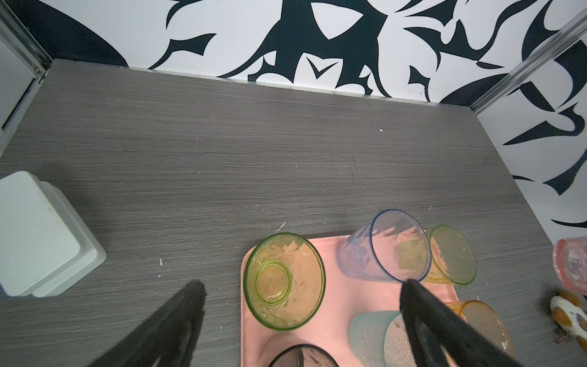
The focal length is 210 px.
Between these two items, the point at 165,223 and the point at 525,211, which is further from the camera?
the point at 525,211

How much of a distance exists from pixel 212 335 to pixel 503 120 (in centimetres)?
94.3

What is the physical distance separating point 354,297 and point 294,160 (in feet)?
0.860

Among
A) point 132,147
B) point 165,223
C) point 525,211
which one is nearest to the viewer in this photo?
point 165,223

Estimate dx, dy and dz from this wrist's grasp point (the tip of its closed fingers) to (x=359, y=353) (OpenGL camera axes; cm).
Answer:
(7.9, -17.5, -18.3)

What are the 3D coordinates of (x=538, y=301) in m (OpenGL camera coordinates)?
(0.496, -0.249, -0.428)

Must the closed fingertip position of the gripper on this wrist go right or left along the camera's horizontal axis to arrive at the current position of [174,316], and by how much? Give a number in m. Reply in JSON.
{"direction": "left", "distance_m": 0.045}

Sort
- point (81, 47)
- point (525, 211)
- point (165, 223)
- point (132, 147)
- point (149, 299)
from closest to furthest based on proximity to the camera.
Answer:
point (149, 299), point (165, 223), point (132, 147), point (81, 47), point (525, 211)

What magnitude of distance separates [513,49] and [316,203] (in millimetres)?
685

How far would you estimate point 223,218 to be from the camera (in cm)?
35.2

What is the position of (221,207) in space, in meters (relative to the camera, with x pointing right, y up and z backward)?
(-0.140, -0.053, -0.360)

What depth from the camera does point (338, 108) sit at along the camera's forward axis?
539 mm

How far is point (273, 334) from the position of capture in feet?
0.978

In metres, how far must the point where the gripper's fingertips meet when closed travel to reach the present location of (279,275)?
0.257

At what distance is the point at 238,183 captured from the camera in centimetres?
38.6

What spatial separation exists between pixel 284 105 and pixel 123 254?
15.66 inches

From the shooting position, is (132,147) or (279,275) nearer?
(279,275)

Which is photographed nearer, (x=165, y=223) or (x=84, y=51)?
(x=165, y=223)

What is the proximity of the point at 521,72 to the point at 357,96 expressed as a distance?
489 mm

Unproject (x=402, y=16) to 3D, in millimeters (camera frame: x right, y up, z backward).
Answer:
(225, 331, -457)

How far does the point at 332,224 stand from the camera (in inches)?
15.57

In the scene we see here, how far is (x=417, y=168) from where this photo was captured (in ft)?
1.683

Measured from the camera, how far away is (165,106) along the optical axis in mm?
420

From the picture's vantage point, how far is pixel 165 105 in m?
0.420

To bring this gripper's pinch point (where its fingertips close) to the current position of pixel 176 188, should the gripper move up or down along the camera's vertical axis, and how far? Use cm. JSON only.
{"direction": "up", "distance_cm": 2.9}

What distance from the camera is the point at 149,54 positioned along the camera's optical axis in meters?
0.452

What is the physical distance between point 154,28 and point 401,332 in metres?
0.633
